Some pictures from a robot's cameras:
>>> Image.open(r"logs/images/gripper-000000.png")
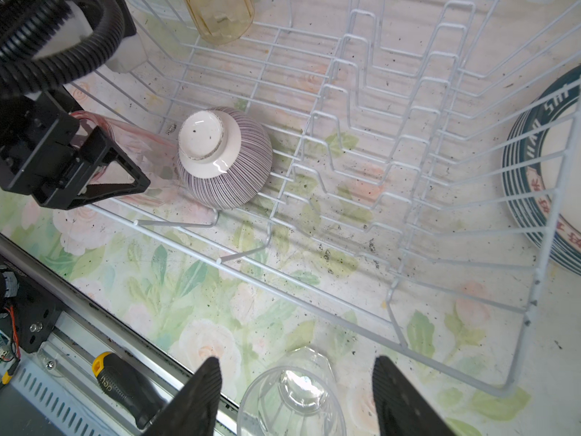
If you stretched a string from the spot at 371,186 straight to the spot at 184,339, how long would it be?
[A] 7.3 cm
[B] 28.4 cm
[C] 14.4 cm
B
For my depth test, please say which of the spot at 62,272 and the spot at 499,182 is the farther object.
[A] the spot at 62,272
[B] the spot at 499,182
A
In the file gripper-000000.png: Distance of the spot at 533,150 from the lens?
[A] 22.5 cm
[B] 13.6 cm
A
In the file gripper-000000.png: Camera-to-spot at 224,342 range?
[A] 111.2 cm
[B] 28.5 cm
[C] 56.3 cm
B
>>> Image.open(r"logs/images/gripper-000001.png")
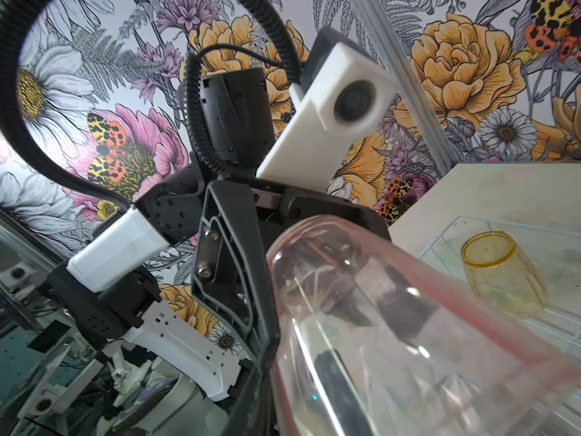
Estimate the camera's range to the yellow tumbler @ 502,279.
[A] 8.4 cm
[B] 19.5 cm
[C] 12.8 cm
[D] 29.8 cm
D
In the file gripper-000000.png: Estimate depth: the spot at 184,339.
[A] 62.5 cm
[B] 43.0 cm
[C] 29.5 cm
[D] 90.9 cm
C
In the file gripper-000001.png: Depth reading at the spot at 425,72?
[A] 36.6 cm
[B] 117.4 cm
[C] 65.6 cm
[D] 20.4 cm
C
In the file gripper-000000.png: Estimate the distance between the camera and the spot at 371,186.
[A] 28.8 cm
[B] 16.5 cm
A
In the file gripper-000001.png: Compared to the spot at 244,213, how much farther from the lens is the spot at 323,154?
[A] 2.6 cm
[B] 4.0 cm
B
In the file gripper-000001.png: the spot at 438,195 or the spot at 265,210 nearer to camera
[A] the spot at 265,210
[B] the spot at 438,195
A
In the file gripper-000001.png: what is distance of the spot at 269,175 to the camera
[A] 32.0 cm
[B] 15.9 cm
B
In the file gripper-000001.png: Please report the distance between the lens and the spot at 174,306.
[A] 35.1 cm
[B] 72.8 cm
B
